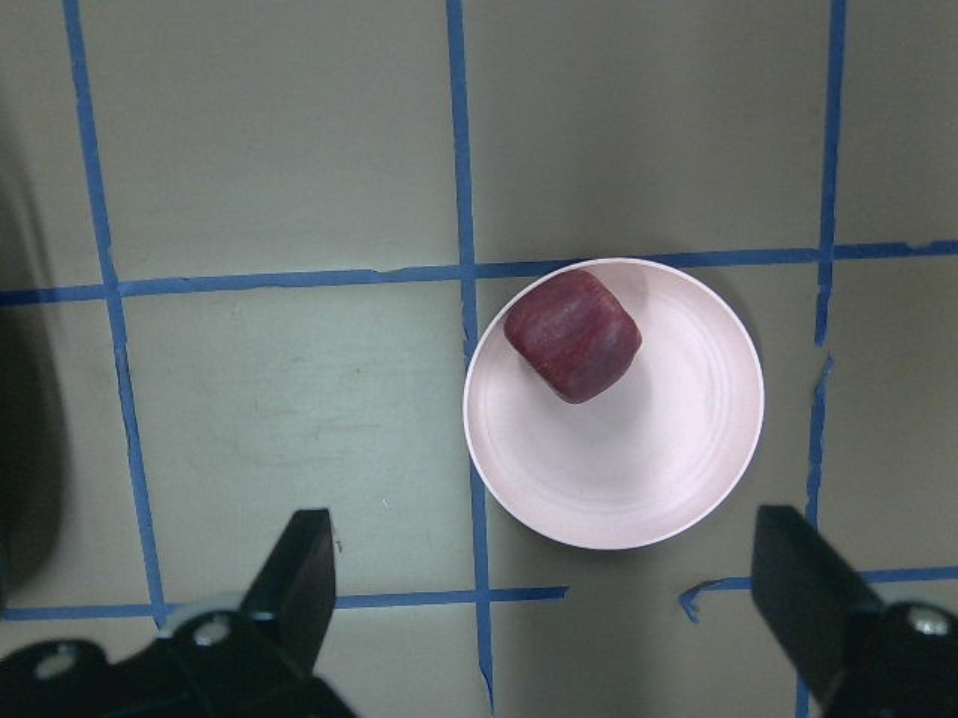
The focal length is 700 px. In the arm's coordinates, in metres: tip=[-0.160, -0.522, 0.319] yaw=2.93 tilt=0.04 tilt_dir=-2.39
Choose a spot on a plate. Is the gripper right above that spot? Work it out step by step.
Plate: pixel (626, 467)
Spot straight below the gripper: (509, 347)
Offset right in the image ≈ 0.082 m
Offset up in the image ≈ -0.096 m
Image right, in the arm's axes = (cos(yaw), sin(yaw)) = (cos(2.93), sin(2.93)) = (-0.978, 0.210)
Image up, in the arm's axes = (-sin(yaw), cos(yaw)) = (-0.210, -0.978)
Move = offset right × image right + offset up × image up = 0.082 × (-0.978, 0.210) + (-0.096) × (-0.210, -0.978) = (-0.060, 0.111) m
Goal = tip + move = (-0.160, -0.522) + (-0.060, 0.111) = (-0.220, -0.411) m
Distance to move = √((-0.060)² + 0.111²) = 0.126 m
Lined up (within 0.02 m)? 0.126 ≥ 0.02, so no
